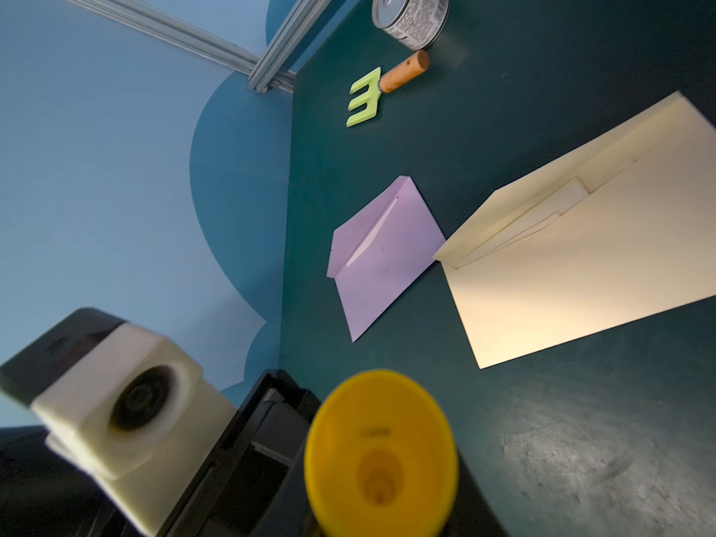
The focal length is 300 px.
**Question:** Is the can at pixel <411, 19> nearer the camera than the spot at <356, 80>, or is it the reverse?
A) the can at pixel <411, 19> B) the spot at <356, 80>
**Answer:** A) the can at pixel <411, 19>

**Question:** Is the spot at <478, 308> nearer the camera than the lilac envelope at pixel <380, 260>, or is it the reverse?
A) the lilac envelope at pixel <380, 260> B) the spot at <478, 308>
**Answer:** B) the spot at <478, 308>

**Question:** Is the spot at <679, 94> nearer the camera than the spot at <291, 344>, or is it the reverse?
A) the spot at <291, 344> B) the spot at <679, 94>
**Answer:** B) the spot at <679, 94>

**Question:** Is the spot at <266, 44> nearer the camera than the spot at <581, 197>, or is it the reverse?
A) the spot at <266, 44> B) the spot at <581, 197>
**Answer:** B) the spot at <581, 197>

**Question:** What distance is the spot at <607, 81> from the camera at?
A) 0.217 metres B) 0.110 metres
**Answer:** A) 0.217 metres

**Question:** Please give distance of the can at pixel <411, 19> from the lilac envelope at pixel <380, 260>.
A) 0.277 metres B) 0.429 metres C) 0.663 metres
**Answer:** A) 0.277 metres

